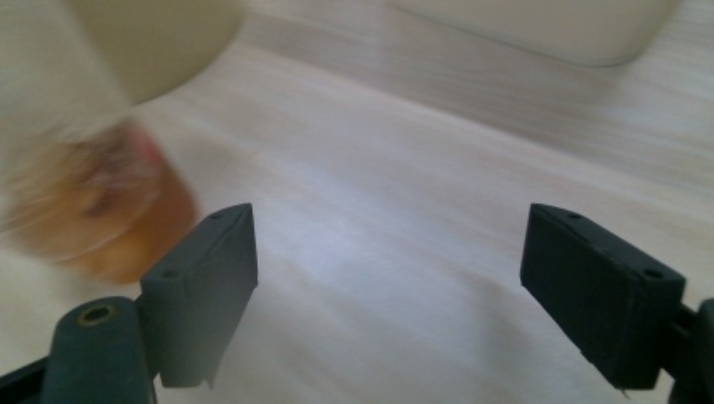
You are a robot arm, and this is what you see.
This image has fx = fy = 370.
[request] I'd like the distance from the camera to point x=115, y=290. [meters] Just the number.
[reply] 0.155
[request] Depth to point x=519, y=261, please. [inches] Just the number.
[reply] 5.7
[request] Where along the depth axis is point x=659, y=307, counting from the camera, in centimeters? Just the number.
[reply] 6.4
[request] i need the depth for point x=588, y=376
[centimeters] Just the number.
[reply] 12.2
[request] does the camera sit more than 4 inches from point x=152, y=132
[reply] Yes.
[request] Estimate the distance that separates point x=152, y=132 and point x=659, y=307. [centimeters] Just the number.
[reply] 22.6
